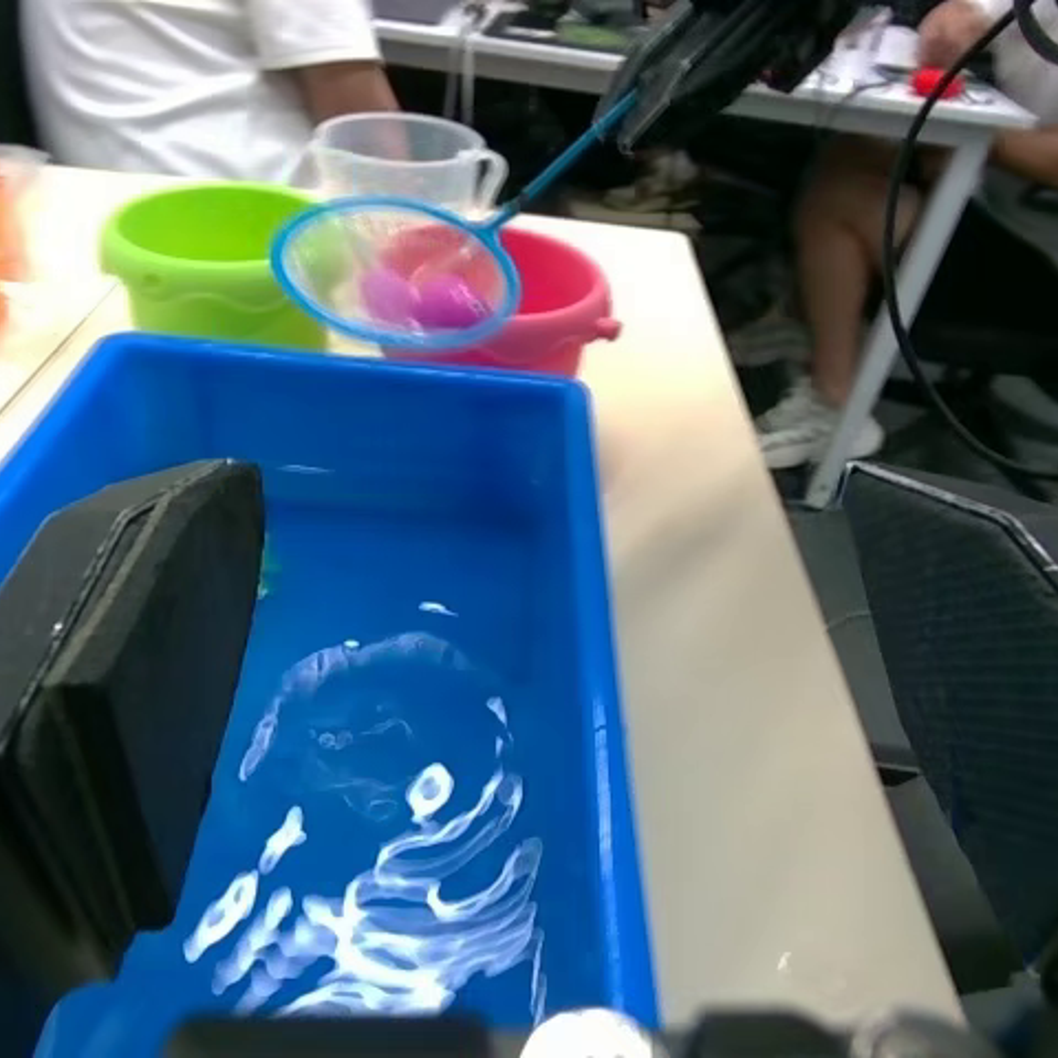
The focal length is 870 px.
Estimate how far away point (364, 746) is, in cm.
28.3
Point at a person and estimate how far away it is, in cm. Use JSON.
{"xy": [208, 67], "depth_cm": 89.8}
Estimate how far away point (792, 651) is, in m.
0.36
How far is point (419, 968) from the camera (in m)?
0.23
